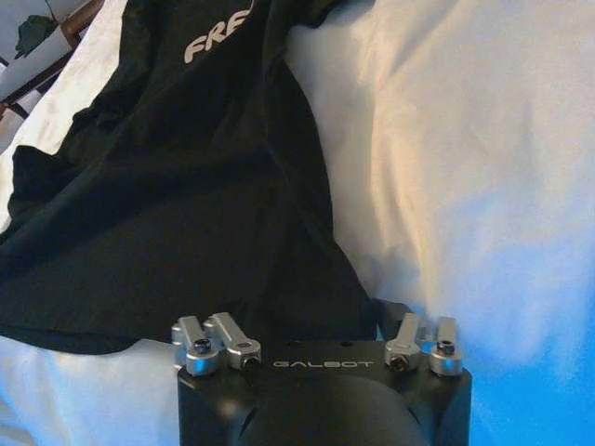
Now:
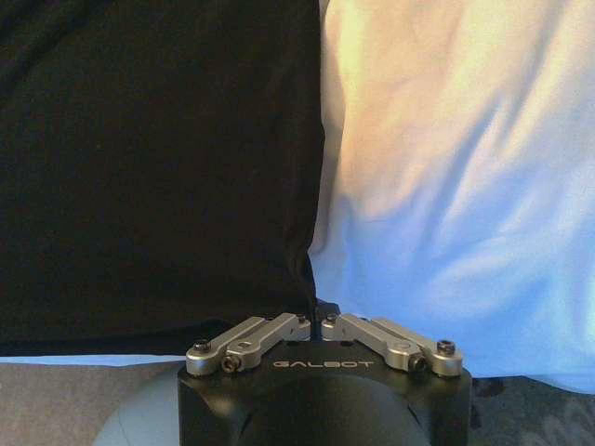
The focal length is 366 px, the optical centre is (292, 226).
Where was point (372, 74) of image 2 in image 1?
[441, 201]
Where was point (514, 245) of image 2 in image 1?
out of view
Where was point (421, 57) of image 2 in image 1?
[496, 169]
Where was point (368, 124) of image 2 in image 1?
[452, 259]
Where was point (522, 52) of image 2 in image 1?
out of view
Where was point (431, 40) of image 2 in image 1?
[503, 148]
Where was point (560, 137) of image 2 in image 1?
out of view
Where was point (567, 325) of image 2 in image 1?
out of view
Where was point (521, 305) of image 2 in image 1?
out of view
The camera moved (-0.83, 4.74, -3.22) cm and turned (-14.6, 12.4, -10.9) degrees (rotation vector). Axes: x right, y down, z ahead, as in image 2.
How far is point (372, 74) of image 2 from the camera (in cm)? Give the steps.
Same point in image 1: (441, 201)
Lens distortion: small
Without the rotation = (441, 201) rotated by (14.6, -12.4, 10.9) degrees = (370, 130)
Parallax in y = 130 - 74 = 56 px
Pixels from centre = 130 - 226 = -96 px
Depth = (focal length × move down - pixels from centre × move ahead) / parallax = (366 × 4.74 - (-96) × (-3.22)) / 56 = (1734.84 - 309.12) / 56 = 1425.72 / 56 = 25.5 cm
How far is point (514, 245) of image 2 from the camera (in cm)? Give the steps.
Same point in image 1: out of view, so can't triangulate
Depth by eye ≈ 25.1 cm
